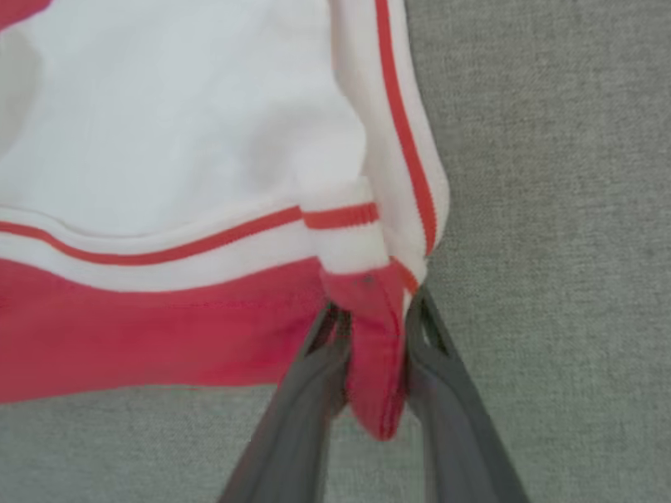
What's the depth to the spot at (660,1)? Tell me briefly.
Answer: Around 10.0 cm.
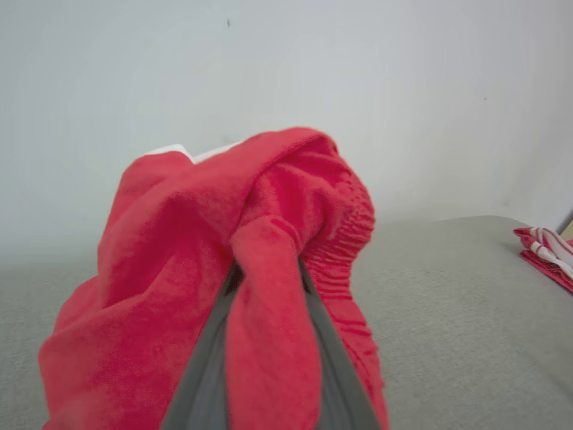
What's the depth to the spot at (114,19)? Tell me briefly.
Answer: Around 32.0 cm.
